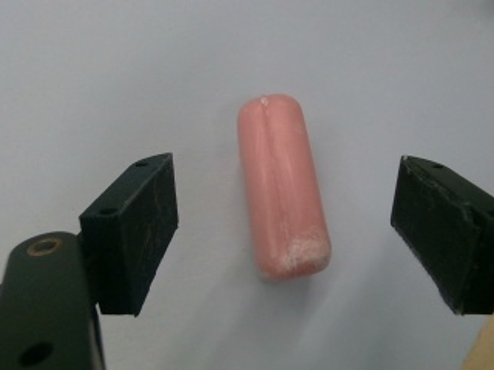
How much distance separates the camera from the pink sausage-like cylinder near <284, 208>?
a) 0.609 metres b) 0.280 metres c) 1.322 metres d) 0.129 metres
d)
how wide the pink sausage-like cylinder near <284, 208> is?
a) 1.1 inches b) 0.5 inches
a)
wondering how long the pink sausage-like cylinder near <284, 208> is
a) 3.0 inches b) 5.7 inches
a)
